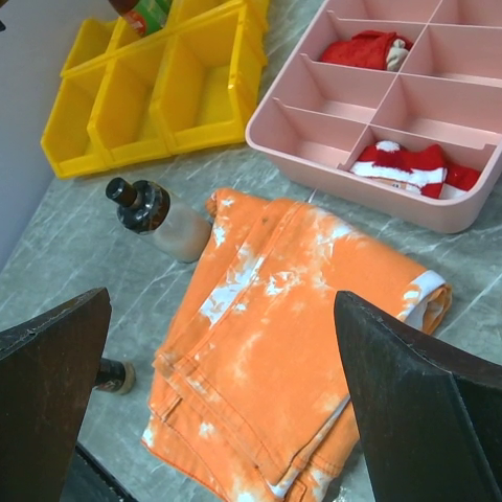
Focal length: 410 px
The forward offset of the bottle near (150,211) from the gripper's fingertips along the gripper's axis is 0.226 m.
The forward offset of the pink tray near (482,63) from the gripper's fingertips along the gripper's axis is 0.315 m.
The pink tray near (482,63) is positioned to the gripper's right.
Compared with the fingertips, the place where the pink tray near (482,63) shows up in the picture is higher.
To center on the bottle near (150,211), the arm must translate left.
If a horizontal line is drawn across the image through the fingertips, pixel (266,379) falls below it.
